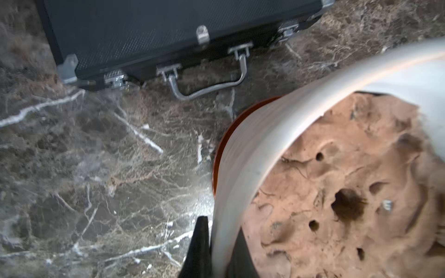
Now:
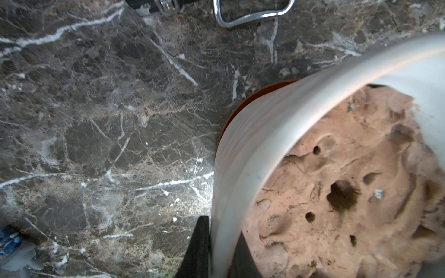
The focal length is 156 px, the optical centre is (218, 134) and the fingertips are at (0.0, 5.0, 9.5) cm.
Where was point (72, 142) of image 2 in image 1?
[37, 219]
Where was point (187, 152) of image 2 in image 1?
[156, 216]
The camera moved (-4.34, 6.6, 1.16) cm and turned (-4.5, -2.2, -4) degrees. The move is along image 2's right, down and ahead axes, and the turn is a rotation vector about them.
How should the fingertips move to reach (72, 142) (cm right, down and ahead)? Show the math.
Match in image 1: (37, 219)
Lens distortion: small, but non-square pixels can throw off triangulation
Depth ≈ 22.9 cm
Right of the camera = (x − centre x) × depth ÷ focal length = (72 − 218) × 22.9 ÷ 156 = -21.4 cm
Down from the camera = (y − centre y) × depth ÷ focal length = (142 − 134) × 22.9 ÷ 156 = 1.2 cm
From the fingertips = (right, down, depth) − fingertips = (-21.4, 1.2, 22.9) − (0.0, 5.0, 9.5) = (-21.4, -3.8, 13.4) cm
If I closed now, would that point be between the fingertips? no
